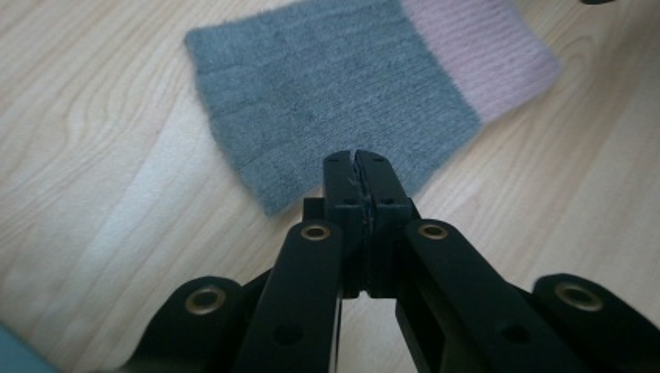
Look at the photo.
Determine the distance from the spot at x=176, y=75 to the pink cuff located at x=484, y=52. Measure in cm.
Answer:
roughly 14.6 centimeters
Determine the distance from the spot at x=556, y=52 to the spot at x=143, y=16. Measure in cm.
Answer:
roughly 21.2 centimeters
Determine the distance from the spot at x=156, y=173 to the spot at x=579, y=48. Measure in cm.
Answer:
roughly 22.7 centimeters
